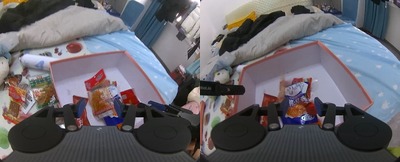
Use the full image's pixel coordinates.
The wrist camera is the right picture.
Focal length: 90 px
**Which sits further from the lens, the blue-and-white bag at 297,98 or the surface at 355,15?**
The surface at 355,15

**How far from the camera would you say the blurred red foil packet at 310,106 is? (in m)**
0.240m

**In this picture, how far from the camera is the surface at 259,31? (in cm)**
65.9cm

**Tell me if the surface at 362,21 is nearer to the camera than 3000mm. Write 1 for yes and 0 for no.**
1

